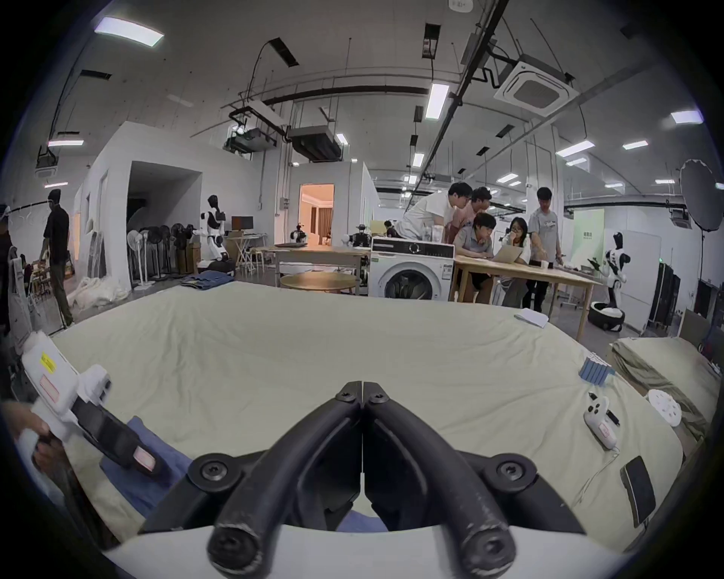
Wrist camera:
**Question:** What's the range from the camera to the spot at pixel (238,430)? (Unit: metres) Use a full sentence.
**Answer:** The camera is separated from the spot at pixel (238,430) by 0.25 m.

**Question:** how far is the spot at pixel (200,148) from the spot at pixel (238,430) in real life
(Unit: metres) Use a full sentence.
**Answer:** The spot at pixel (200,148) lies at a distance from the spot at pixel (238,430) of about 5.70 m.

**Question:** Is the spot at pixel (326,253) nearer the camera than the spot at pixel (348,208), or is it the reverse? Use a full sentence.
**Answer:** Weighing the spot at pixel (326,253) against the spot at pixel (348,208) for camera distance, the nearer is the spot at pixel (326,253).

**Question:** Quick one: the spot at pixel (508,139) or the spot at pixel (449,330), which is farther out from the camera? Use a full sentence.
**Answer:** Between the spot at pixel (449,330) and the spot at pixel (508,139), the object deeper in the scene is the spot at pixel (508,139).

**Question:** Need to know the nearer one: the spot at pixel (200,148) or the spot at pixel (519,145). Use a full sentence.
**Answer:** Depth-wise, of the spot at pixel (200,148) and the spot at pixel (519,145), the nearer is the spot at pixel (200,148).

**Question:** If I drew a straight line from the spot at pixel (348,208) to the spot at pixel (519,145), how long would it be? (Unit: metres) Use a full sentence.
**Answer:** The direct distance between the spot at pixel (348,208) and the spot at pixel (519,145) works out to 6.21 m.

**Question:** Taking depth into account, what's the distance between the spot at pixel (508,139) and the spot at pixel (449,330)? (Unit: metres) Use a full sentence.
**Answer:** The spot at pixel (508,139) and the spot at pixel (449,330) sit about 9.01 m from each other.

